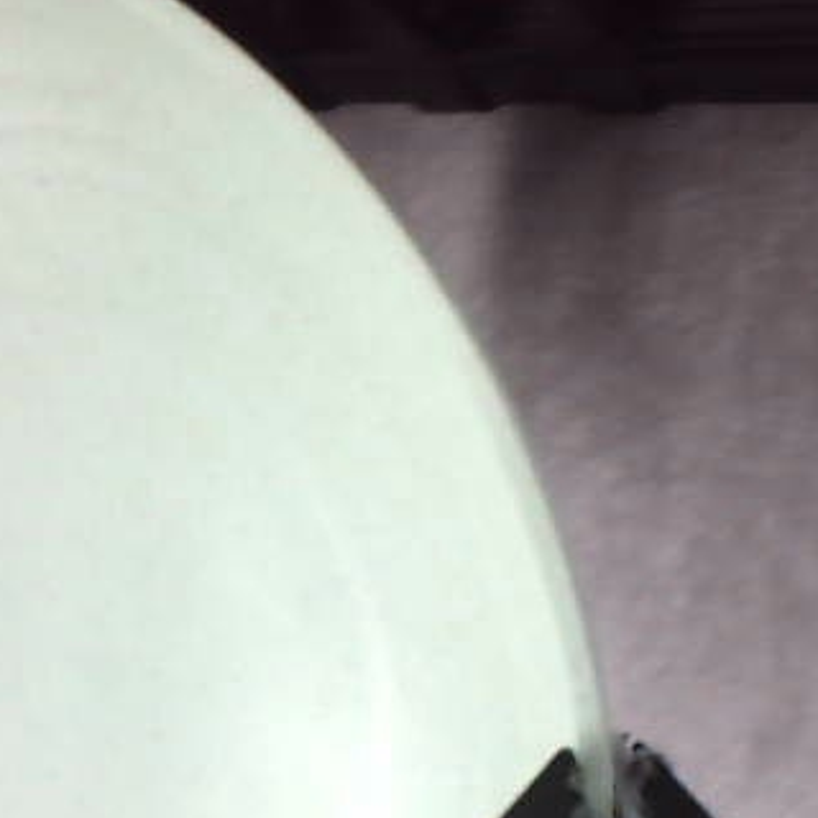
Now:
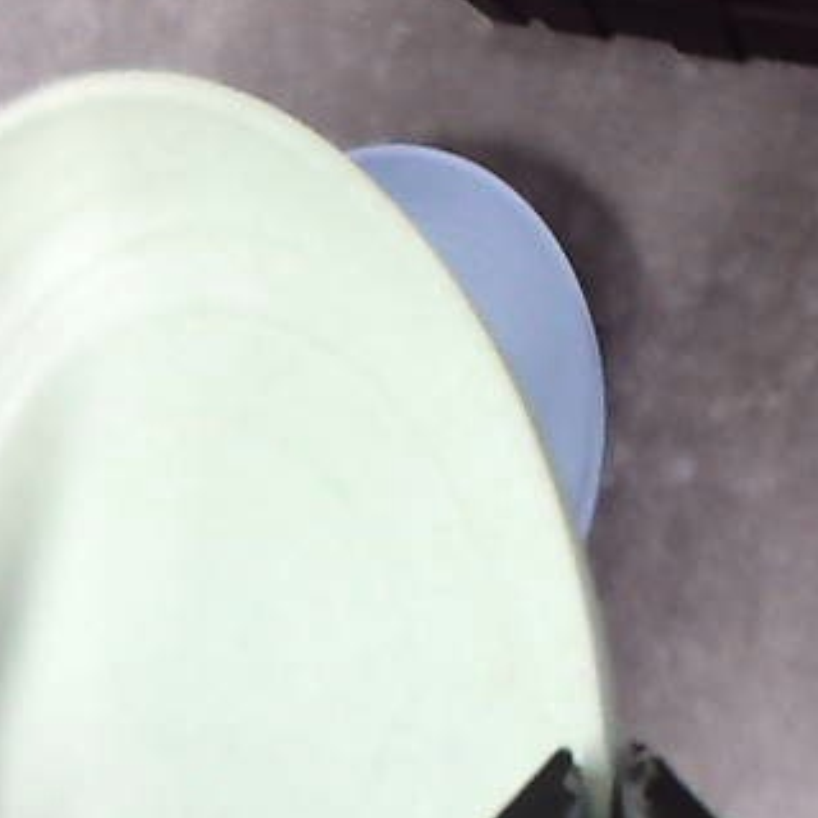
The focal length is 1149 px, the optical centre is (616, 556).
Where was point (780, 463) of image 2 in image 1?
hidden
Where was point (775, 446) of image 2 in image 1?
hidden
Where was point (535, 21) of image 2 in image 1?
hidden
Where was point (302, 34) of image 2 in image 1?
out of view
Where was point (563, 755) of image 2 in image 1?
on the gripper
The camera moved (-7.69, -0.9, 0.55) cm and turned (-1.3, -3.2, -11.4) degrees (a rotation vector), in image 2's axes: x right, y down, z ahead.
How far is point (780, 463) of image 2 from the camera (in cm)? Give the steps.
Same point in image 1: hidden, so can't triangulate
Depth by eye ≈ 34.9 cm
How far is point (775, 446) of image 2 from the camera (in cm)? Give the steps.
Same point in image 1: hidden, so can't triangulate
Depth by eye ≈ 35.0 cm
